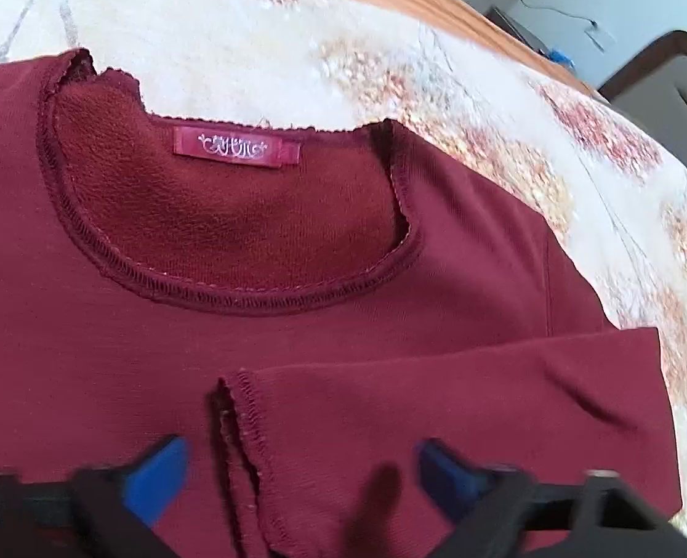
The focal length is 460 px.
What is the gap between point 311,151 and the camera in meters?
0.21

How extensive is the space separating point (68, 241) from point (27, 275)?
20mm

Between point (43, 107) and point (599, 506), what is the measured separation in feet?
0.69

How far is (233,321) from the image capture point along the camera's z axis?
152 mm

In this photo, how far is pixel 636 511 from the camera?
7.3 centimetres

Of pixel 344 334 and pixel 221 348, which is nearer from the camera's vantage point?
pixel 221 348

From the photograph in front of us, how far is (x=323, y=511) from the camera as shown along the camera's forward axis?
0.14 meters

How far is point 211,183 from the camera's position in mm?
174

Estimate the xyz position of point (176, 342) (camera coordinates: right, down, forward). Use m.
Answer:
(-0.053, 0.020, 0.138)

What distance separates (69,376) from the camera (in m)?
0.11

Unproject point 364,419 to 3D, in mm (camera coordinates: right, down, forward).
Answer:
(8, 48, 154)

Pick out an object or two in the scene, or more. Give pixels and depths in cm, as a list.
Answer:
- bed (237, 18): 23.5 cm
- pink label (237, 149): 18.8 cm

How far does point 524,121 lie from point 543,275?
0.909 feet

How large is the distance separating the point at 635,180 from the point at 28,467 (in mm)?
702

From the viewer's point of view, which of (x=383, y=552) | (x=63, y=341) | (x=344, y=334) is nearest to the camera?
(x=63, y=341)

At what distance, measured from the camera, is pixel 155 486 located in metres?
0.10

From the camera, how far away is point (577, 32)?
1858 millimetres

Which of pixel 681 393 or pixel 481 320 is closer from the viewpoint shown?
pixel 481 320
